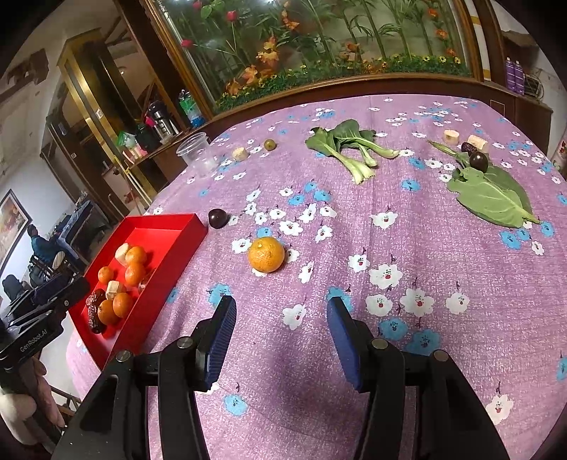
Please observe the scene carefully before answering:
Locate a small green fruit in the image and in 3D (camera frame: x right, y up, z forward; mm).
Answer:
[270,144], at (-20, 197, 398)

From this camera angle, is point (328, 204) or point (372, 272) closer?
point (372, 272)

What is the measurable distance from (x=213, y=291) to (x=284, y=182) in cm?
17.9

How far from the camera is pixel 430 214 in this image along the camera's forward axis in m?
0.178

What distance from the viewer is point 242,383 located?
0.140 m

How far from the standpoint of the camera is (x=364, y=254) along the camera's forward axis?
17.7cm

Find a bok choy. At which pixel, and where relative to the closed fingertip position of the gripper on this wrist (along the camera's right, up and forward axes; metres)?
[347,131], offset (0.110, 0.225, 0.187)

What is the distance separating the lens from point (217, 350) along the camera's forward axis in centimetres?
7.7

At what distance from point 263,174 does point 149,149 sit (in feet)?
5.440

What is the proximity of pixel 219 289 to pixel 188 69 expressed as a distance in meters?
1.574

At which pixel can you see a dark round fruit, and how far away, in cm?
[218,218], 27.6 cm

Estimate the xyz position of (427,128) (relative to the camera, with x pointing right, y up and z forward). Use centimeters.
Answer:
(26.3, 20.6, 28.2)

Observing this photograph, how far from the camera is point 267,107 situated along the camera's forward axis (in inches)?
45.22

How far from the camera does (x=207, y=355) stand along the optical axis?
0.068 m

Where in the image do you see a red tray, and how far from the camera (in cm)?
[166, 226], 32.5 cm

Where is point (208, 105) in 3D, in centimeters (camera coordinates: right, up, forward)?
(-51.1, 98.2, 124.9)

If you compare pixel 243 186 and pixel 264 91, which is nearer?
pixel 243 186

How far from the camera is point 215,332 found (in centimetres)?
8.2

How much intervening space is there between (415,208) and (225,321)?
197 millimetres

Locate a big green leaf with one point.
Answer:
(492, 198)

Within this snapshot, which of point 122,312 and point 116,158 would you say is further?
point 116,158

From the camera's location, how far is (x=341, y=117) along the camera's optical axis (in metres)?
0.415
